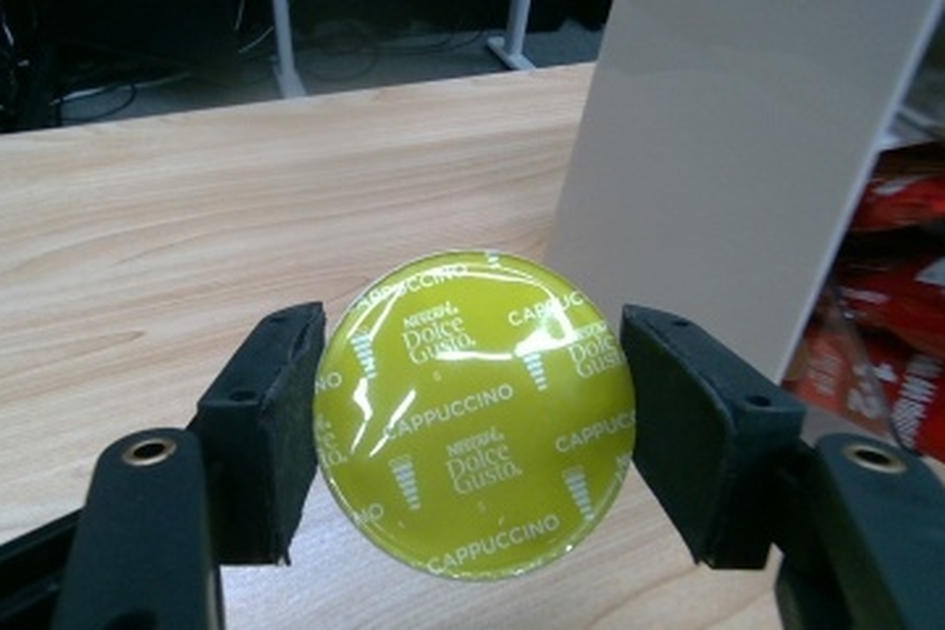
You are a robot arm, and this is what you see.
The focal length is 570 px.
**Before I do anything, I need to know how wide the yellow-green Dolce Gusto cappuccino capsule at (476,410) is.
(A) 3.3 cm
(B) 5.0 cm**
B

